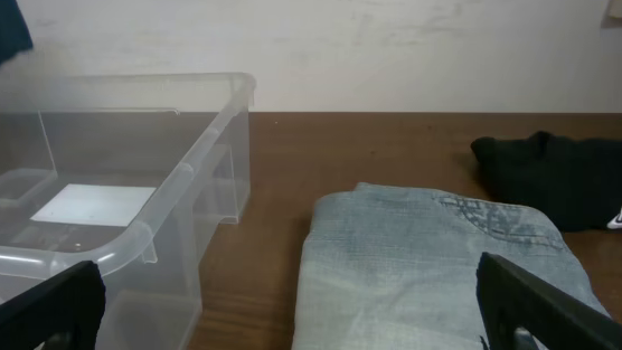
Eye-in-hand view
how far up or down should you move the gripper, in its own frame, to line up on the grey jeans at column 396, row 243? 0.107 m down
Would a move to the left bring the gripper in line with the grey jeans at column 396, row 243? no
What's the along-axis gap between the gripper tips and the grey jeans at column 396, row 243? 0.146 m
